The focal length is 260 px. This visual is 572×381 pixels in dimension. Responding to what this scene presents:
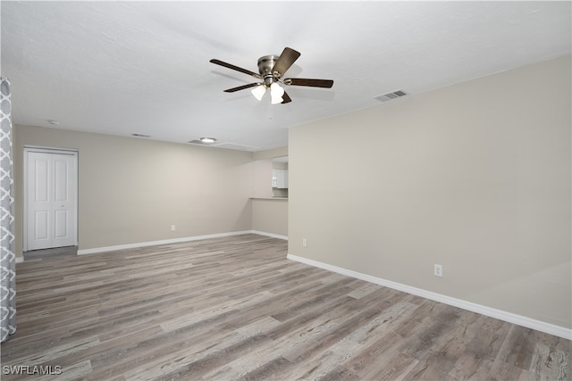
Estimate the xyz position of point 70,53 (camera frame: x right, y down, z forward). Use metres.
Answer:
(-1.89, -1.20, 2.30)

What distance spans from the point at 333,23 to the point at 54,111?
4.32 meters

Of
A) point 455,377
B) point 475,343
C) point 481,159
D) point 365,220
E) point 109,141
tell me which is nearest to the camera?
point 455,377

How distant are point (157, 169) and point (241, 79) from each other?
4.33 metres

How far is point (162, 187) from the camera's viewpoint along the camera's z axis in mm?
6324

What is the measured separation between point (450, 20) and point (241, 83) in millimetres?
1980

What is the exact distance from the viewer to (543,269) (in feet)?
7.95

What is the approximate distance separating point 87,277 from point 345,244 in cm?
390

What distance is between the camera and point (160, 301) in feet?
10.1

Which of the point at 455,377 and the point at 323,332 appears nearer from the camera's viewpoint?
the point at 455,377

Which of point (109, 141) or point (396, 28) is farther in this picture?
point (109, 141)

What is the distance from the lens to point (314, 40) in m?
2.12

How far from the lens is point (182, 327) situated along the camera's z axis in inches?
97.7

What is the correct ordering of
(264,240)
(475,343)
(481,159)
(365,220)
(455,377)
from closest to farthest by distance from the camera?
(455,377), (475,343), (481,159), (365,220), (264,240)

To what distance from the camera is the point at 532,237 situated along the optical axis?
2.48 m

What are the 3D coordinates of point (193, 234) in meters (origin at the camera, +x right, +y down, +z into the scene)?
(-2.39, 1.13, 6.80)

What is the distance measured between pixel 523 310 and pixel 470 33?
8.41 feet

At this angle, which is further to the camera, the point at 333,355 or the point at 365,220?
the point at 365,220

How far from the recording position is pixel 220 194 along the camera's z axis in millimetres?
7340

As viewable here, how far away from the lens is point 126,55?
2350 millimetres

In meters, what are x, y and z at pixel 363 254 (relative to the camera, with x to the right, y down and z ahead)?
(1.12, 0.94, 3.82)

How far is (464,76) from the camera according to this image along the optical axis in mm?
2766

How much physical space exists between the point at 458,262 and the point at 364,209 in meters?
1.31
